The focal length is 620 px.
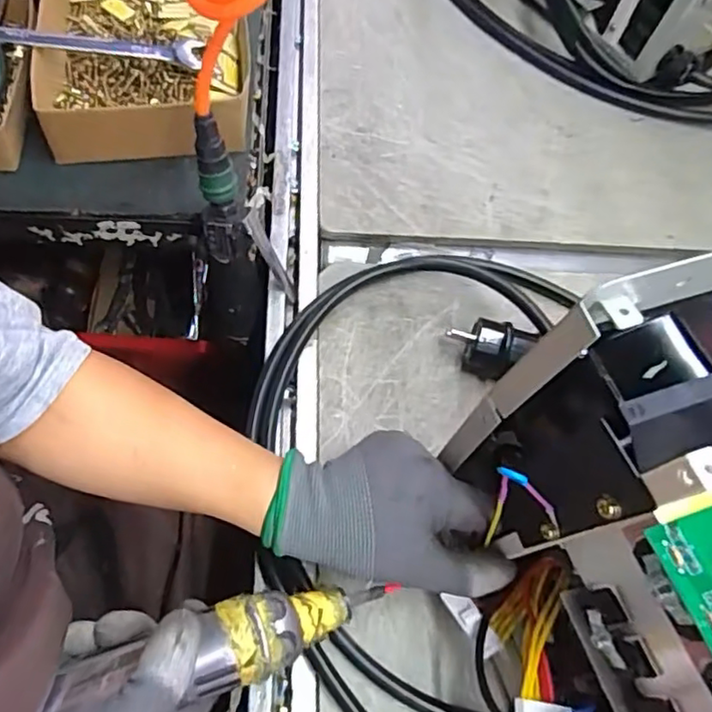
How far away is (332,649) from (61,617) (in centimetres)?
16.2

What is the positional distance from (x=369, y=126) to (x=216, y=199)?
0.727 feet

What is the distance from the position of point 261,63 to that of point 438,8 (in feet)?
0.771

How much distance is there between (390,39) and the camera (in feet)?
2.161

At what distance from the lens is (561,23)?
686 millimetres

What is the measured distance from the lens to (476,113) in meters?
0.617

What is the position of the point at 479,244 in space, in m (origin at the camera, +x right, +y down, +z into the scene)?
(0.103, -0.097, 0.550)

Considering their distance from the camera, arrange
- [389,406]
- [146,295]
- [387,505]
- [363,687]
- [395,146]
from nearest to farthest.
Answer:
[387,505], [363,687], [389,406], [395,146], [146,295]

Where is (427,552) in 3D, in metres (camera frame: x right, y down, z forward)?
(0.037, 0.108, 0.353)

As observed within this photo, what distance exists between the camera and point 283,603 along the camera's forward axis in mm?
336

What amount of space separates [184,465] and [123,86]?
0.365 metres

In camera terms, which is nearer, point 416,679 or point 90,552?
point 416,679

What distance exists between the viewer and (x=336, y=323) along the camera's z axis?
0.486 metres

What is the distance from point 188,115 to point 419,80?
0.874 ft

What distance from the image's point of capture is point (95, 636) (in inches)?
12.05

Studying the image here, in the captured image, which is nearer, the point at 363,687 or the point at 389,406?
the point at 363,687

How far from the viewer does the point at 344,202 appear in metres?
0.547

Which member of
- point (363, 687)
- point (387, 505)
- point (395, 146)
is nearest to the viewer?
point (387, 505)

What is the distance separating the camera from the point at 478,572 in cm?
35.6

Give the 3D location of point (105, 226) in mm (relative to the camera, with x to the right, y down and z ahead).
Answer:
(-207, -107, 486)

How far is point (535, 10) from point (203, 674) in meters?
0.713

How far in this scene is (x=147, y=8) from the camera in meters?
0.563

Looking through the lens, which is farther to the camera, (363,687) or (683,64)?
(683,64)
